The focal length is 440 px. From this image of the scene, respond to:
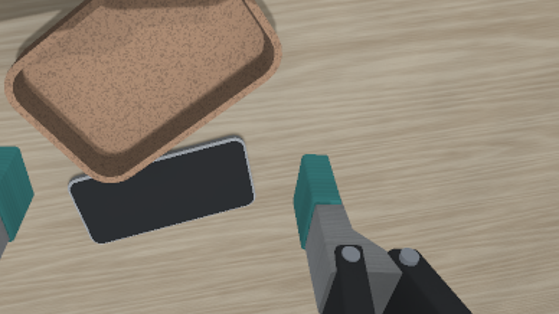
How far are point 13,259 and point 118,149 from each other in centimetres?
15.1

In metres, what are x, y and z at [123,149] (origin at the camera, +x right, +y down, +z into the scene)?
(-0.126, -0.006, 0.340)

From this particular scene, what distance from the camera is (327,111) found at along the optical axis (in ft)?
1.245

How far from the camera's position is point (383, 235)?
1.568 ft

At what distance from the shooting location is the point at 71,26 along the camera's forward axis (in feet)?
0.835

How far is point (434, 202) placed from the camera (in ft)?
1.546

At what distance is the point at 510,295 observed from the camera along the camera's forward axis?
0.592m

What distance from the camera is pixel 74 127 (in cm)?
31.8

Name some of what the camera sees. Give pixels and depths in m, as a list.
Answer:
- tray (146,58): 0.307 m
- phone (166,190): 0.366 m

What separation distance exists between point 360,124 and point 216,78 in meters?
0.137

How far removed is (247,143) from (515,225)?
324 mm

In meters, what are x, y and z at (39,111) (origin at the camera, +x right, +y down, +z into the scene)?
(-0.170, -0.032, 0.289)

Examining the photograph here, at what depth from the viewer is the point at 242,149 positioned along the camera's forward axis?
1.200ft

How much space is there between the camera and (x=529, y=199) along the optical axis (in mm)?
505
